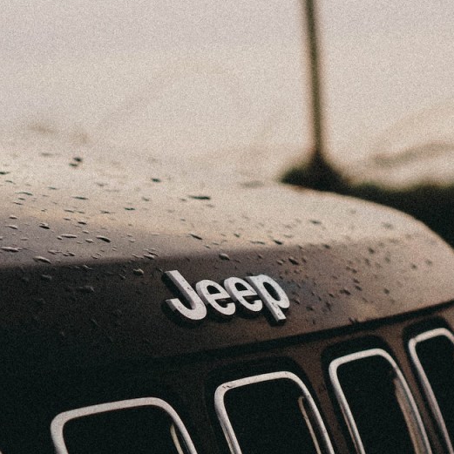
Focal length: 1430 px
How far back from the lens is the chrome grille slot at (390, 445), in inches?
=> 48.3 inches
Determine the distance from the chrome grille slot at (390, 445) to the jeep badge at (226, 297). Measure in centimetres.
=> 23.0 centimetres
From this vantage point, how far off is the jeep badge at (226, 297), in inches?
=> 43.4 inches
